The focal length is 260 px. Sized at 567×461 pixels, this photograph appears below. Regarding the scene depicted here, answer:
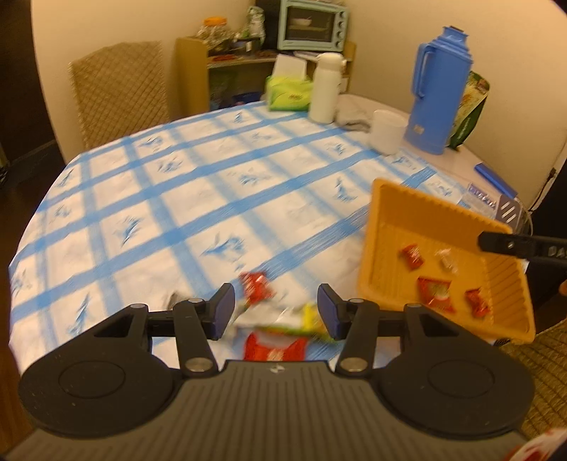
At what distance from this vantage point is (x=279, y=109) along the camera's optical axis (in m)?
0.680

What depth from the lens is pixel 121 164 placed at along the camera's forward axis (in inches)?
18.47

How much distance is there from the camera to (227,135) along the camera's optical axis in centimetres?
56.6

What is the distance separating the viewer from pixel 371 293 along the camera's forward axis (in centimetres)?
23.9

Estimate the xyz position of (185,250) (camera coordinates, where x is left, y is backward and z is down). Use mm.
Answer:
(121, -338, 35)

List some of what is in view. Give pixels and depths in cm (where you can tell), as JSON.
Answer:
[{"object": "blue-checked cloth", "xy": [177, 199], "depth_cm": 40.6}, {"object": "blue thermos", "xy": [439, 89], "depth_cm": 50.0}, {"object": "orange tray", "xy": [383, 213]}, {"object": "chair", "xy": [121, 89], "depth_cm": 89.6}, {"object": "green tissue pack", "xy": [287, 94], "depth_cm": 64.9}, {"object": "white cup", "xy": [388, 131], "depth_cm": 51.6}]

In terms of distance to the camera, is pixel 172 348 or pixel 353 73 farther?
pixel 353 73

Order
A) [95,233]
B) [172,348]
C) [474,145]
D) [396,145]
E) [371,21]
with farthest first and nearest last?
[371,21] > [474,145] > [396,145] > [95,233] > [172,348]

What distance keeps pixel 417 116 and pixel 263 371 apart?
721 mm

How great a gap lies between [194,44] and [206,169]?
0.821 metres

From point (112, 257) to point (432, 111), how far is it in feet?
2.457

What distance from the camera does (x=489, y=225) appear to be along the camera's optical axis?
329 millimetres

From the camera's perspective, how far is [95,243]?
0.329 m

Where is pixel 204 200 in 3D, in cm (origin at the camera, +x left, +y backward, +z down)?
(11.4, -40.7, -3.8)

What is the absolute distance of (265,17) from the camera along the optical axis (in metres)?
1.050

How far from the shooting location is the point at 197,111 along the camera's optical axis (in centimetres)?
113.3

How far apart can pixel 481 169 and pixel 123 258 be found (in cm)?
85.7

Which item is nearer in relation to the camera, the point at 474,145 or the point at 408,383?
the point at 408,383
